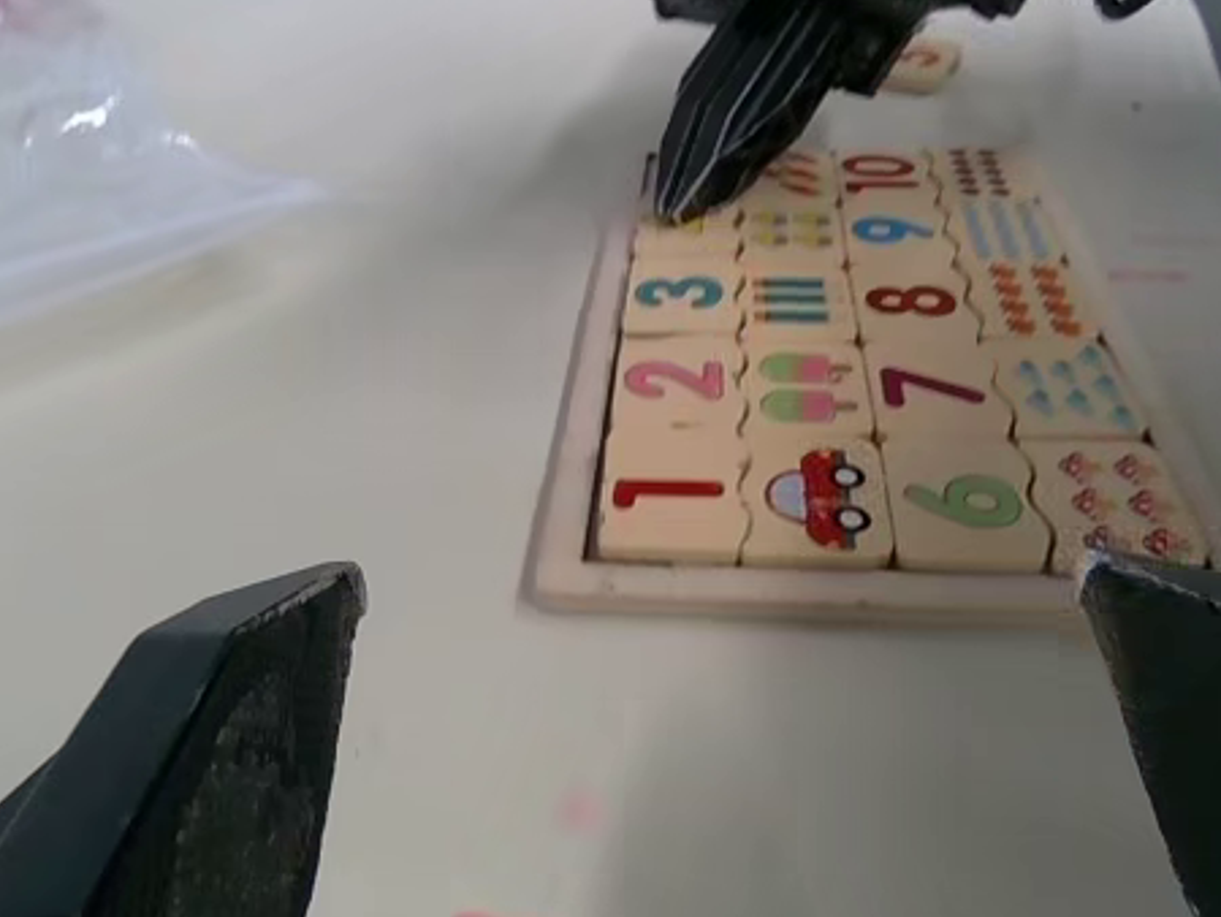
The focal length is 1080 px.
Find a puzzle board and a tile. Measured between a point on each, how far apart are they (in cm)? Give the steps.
Puzzle board: pixel (856, 400), depth ≈ 23.0 cm
Tile: pixel (964, 516), depth ≈ 20.2 cm
Difference across the image ≈ 2.8 cm
Depth difference = 23.0 − 20.2 = 2.8 cm
Straight-line distance = √(difference across the image² + depth difference²) = √(2.8² + 2.8²) = 4.0 cm
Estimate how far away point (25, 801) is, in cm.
6.0
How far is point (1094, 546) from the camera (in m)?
0.20
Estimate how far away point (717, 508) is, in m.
0.20
